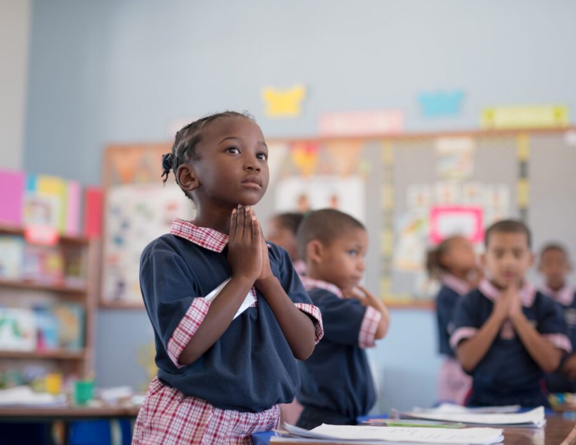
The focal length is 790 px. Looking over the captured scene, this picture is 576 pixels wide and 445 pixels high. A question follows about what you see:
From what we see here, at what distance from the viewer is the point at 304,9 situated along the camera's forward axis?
17.9 feet

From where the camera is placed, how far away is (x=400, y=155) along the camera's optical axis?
514 cm

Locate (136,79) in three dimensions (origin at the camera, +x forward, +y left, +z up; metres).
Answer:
(5.71, 1.08, 1.02)

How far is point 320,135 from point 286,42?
0.71m

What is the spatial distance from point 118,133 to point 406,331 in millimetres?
2460

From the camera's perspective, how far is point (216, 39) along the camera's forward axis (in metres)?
5.59

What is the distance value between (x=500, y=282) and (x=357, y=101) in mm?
3026

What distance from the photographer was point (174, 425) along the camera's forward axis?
52.6 inches

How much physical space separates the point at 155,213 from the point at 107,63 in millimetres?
1197

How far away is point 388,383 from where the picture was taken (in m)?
4.98

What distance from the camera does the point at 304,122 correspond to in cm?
535

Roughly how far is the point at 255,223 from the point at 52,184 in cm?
402

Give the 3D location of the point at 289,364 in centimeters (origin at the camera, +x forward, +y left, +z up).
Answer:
(144, 0, -26)

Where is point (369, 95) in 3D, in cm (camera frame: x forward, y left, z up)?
(528, -54, 84)

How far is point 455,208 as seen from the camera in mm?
5047

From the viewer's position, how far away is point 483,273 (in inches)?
151

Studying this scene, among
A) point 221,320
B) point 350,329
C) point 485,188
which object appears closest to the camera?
point 221,320

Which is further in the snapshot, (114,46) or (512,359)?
(114,46)

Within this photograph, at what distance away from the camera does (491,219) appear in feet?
16.3

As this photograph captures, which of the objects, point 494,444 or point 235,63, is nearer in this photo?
point 494,444

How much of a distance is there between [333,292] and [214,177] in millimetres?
720

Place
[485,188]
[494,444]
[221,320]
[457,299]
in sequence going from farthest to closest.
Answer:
1. [485,188]
2. [457,299]
3. [221,320]
4. [494,444]

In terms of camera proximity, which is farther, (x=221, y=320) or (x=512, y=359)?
(x=512, y=359)
